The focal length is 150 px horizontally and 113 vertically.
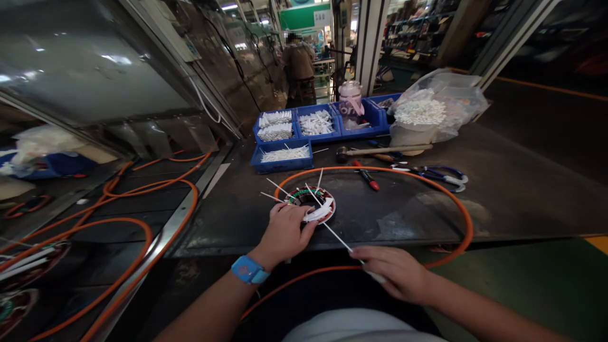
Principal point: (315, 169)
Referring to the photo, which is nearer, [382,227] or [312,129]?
[382,227]

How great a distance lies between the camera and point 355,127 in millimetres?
580

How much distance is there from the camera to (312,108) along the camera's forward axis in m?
0.672

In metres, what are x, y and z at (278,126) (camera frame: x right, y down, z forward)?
(-0.137, -0.213, 0.554)

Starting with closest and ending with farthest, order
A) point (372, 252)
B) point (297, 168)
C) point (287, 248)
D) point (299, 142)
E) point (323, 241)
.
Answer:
point (372, 252)
point (287, 248)
point (323, 241)
point (297, 168)
point (299, 142)

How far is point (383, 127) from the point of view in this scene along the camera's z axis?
53.6 centimetres

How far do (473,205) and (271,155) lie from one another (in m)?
0.575

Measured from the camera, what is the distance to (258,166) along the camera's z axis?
471 millimetres

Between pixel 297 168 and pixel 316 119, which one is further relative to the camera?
pixel 316 119

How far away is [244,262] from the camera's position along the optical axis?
0.221m

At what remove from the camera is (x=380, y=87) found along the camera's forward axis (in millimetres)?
985

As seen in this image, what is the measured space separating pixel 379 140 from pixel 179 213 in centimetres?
74.9

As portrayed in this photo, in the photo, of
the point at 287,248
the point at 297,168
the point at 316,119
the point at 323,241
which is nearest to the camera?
the point at 287,248

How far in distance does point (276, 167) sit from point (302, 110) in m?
0.390

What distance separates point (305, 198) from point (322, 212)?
3.72 inches

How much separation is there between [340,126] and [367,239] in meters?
0.464

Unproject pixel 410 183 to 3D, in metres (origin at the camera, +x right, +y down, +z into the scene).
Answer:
(0.258, 0.048, 0.404)

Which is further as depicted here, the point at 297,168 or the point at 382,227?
the point at 297,168

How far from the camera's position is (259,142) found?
0.544m

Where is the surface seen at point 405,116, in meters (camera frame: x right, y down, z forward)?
(0.237, -0.186, 0.393)

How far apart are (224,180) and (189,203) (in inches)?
4.90

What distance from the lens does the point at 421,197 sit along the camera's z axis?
0.370 metres

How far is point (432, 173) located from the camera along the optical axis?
401 mm
